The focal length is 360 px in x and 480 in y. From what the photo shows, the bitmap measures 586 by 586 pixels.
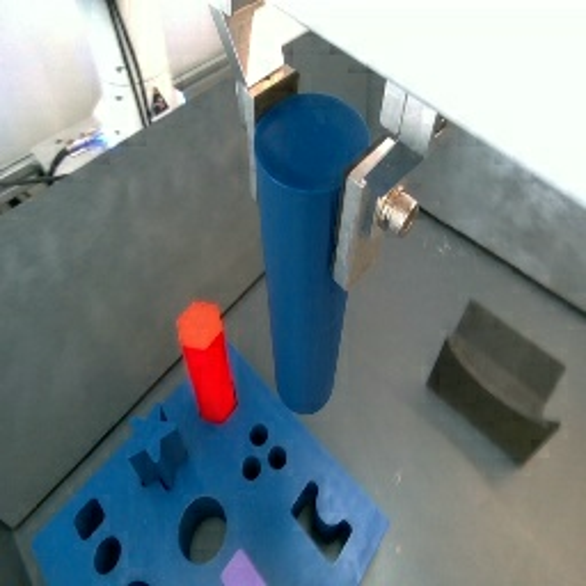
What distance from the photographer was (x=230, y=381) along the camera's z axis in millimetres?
355

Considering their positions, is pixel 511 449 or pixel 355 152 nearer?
pixel 355 152

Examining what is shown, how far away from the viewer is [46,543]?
315mm

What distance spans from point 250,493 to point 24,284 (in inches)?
11.20

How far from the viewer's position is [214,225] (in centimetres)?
49.4

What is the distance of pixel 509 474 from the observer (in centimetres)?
39.4

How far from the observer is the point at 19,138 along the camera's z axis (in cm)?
78.6

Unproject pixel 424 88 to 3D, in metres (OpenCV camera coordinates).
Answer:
(0.029, -0.033, 0.074)

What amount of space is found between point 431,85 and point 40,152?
0.809m

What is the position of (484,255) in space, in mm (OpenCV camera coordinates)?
(315, -48, 566)

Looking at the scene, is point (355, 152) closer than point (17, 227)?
Yes

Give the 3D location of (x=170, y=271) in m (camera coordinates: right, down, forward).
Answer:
(-0.148, -0.023, 0.459)

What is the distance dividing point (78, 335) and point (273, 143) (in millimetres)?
360

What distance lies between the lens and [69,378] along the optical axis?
15.41 inches

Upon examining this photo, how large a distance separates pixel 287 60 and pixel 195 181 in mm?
222

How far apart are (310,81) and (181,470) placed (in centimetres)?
48.1

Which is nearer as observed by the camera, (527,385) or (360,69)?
(527,385)

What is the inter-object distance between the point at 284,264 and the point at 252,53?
0.194 ft

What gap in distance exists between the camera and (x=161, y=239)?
453mm

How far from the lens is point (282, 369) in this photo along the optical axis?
21.0 centimetres

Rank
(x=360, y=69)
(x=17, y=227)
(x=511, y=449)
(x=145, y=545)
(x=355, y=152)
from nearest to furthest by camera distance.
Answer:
(x=355, y=152), (x=145, y=545), (x=17, y=227), (x=511, y=449), (x=360, y=69)

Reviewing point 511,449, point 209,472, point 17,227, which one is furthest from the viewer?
point 511,449

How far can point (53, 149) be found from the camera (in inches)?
26.95
